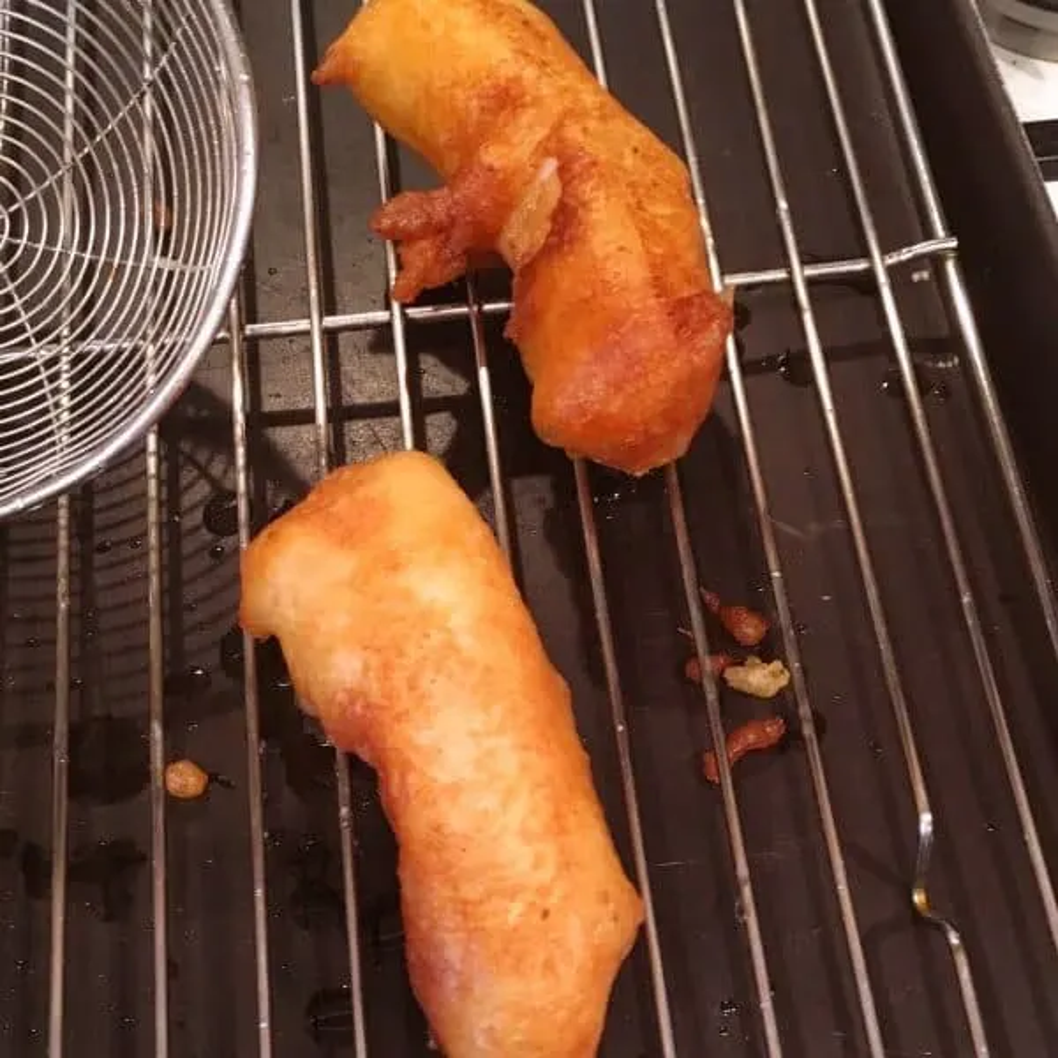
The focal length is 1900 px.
Looking through the camera, the small fried bit at (745,743) is about 37.6 centimeters away.
Along the camera's viewing axis, the fried fish fillet at (452,755) is 33.6 centimeters out.
The camera sees the crumb scattered on tray at (757,678) at a depth of 38.0 centimeters.
The small fried bit at (745,743) lies at a distance from the surface at (258,385) of about 12.9 centimeters.
The metal rack bar at (503,305) and the crumb scattered on tray at (757,678) sit about 9.6 centimeters from each other.
The picture puts the surface at (258,385) at a depth of 40.8 centimeters.
In camera coordinates, the surface at (441,501) has a depth of 35.7 centimeters.
